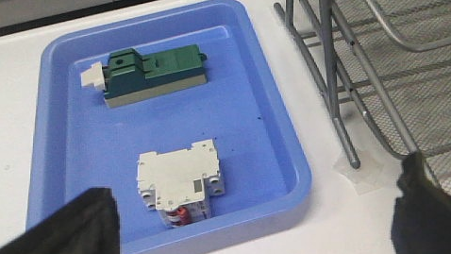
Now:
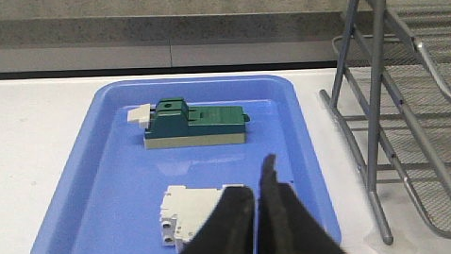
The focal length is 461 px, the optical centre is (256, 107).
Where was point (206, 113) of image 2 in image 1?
[161, 61]
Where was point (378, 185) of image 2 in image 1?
[342, 105]
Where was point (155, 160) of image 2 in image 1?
[121, 119]
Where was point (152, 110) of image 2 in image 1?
[104, 68]
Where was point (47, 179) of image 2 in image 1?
[19, 161]
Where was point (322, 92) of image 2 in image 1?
[276, 5]
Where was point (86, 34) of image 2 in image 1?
out of view
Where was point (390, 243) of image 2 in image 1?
[357, 166]
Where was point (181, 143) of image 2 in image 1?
[143, 95]
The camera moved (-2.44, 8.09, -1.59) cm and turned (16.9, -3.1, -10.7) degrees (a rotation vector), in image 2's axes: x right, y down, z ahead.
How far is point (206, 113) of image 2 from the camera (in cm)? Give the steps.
Match in image 1: (161, 61)
Lens distortion: small
Corrected for the turn = (161, 61) rotated by (-16.9, 3.1, 10.7) degrees = (183, 183)
Parallax in y = 183 - 113 = 70 px
Pixels from centre = 183 - 107 = 76 px
Depth = (focal length · move down - pixels from centre · move ahead) / parallax = (461 · 8.09 - 76 · (-1.59)) / 70 = (3729.49 - (-120.84)) / 70 = 3850.33 / 70 = 55.0 cm
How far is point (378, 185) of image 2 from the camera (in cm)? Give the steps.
Match in image 1: (342, 105)
Lens distortion: small
Corrected for the turn = (342, 105) rotated by (-16.9, 3.1, 10.7) degrees = (359, 265)
Parallax in y = 265 - 185 = 80 px
Pixels from centre = 265 - 107 = 158 px
Depth = (focal length · move down - pixels from centre · move ahead) / parallax = (461 · 8.09 - 158 · (-1.59)) / 80 = (3729.49 - (-251.22)) / 80 = 3980.71 / 80 = 49.8 cm
